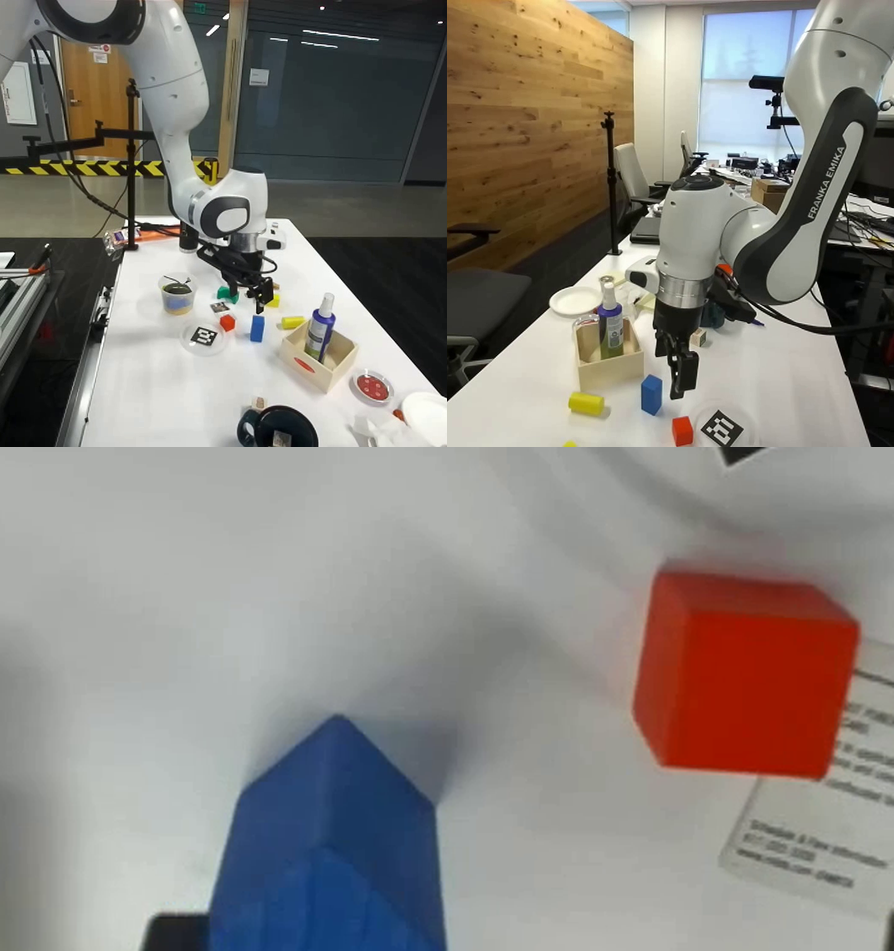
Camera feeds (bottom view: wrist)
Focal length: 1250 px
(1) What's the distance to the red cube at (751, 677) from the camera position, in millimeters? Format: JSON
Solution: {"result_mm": 221}
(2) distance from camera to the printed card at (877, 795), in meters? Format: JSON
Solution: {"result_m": 0.262}
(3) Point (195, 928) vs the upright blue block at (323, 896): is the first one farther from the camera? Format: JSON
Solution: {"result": false}
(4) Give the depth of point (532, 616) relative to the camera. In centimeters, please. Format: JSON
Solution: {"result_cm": 24.7}
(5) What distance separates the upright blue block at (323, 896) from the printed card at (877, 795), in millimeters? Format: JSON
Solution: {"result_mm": 123}
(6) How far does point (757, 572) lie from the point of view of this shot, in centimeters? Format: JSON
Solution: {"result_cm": 24.5}
